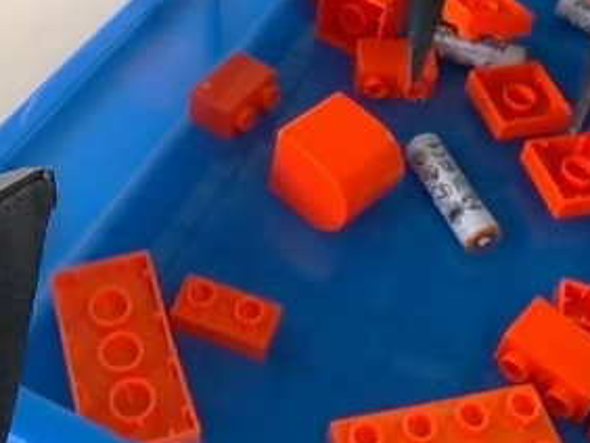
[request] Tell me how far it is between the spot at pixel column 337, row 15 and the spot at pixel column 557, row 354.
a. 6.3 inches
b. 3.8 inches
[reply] a.
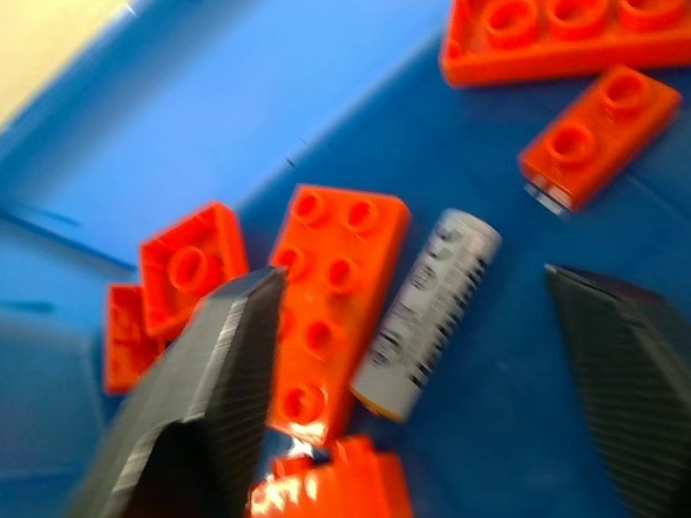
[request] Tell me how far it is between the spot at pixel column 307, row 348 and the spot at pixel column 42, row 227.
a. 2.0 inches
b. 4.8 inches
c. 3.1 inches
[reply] c.
